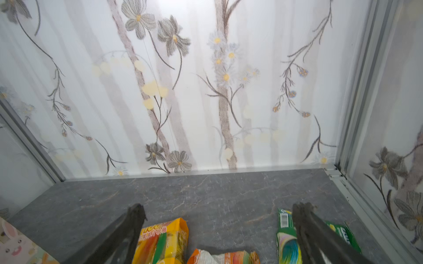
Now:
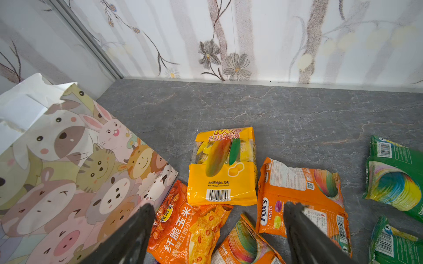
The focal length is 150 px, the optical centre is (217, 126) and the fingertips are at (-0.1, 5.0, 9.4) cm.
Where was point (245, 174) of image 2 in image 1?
out of view
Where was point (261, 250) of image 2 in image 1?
out of view
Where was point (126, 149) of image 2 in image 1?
out of view
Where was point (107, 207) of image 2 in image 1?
out of view
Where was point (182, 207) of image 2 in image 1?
out of view
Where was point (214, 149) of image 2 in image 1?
[141, 249]
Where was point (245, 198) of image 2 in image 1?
out of view
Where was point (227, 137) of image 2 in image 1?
[155, 233]
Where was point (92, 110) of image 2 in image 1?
out of view
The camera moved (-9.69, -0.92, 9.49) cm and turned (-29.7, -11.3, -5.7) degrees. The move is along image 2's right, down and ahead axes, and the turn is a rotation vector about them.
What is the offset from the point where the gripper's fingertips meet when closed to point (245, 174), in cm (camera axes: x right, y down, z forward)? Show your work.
In image 1: out of view, so can't triangulate
Depth ≈ 26.9 cm
Right of the camera ≈ 5.2 cm
Down from the camera ≈ 8.1 cm
From the fingertips = (right, down, depth) − fingertips = (5.2, 8.1, 26.9) − (-0.1, 5.0, 9.4) = (5.3, 3.1, 17.5) cm
Is that point where the fingertips would close? no
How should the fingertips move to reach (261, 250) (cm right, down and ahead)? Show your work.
In image 1: out of view, so can't triangulate
Depth ≈ 24.5 cm
Right of the camera ≈ 7.3 cm
Down from the camera ≈ 18.9 cm
From the fingertips = (right, down, depth) − fingertips = (7.3, 18.9, 24.5) − (-0.1, 5.0, 9.4) = (7.4, 13.9, 15.1) cm
Is that point where the fingertips would close? no
